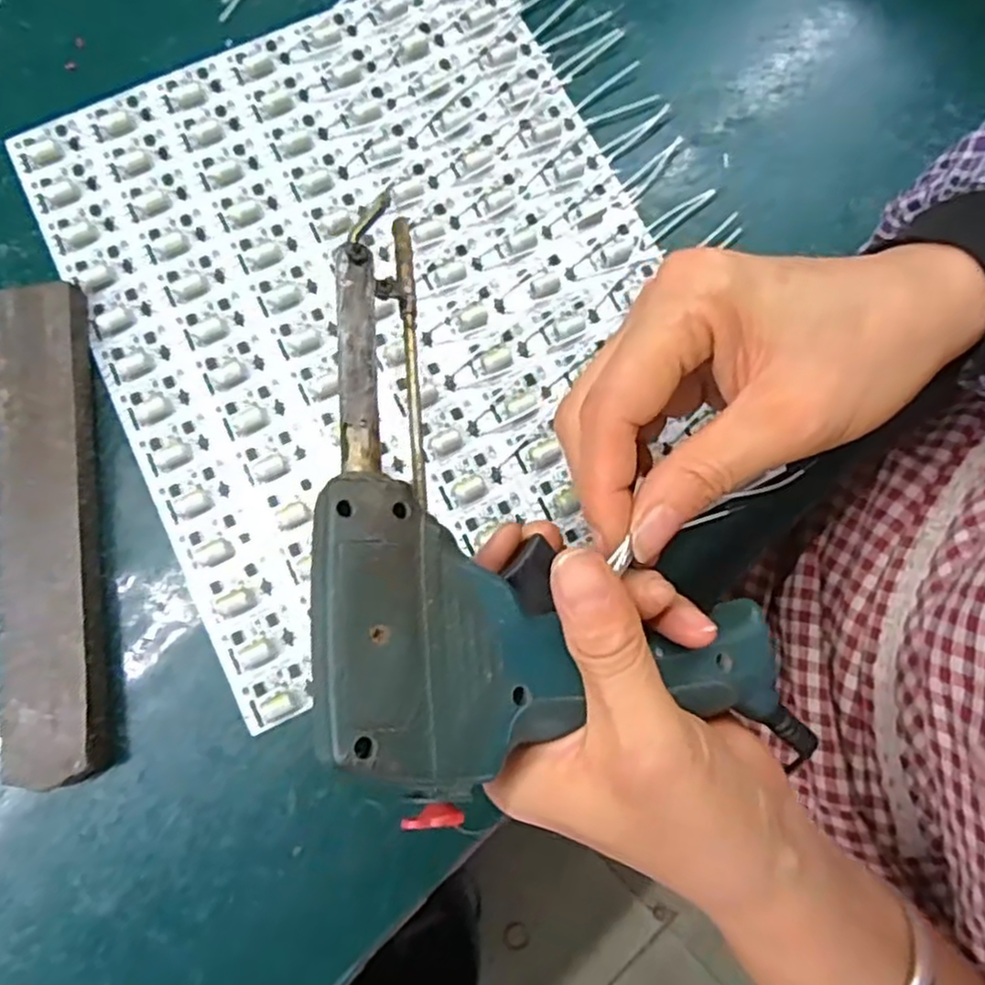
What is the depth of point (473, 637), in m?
0.211
